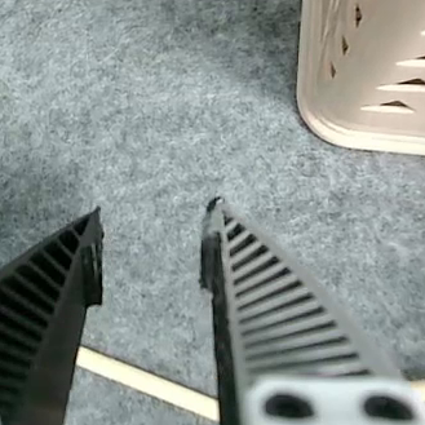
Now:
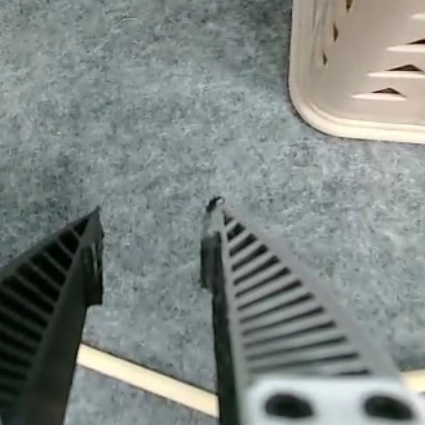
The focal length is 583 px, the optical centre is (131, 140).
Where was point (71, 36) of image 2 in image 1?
[82, 45]
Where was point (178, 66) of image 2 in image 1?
[188, 76]
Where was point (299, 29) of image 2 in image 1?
[307, 40]
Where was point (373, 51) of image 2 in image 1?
[382, 64]
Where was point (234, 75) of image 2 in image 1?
[243, 85]
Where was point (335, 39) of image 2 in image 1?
[344, 52]
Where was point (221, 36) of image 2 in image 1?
[230, 47]
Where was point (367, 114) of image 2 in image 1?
[375, 126]
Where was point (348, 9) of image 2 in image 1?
[357, 23]
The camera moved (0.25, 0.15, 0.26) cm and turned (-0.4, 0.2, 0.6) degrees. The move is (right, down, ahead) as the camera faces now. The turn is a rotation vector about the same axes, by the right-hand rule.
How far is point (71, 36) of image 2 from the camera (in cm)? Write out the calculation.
Match in image 1: (82, 45)
Lens distortion: small
Without the rotation = (82, 45) rotated by (0.4, -0.2, -0.6) degrees = (79, 41)
Parallax in x = 79 - 71 = 8 px, too small to triangulate
Estimated depth ≈ 21.3 cm
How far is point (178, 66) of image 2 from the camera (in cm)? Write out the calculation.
Match in image 1: (188, 76)
Lens distortion: small
Without the rotation = (188, 76) rotated by (0.4, -0.2, -0.6) degrees = (185, 71)
Parallax in x = 185 - 178 = 7 px, too small to triangulate
Estimated depth ≈ 20.4 cm
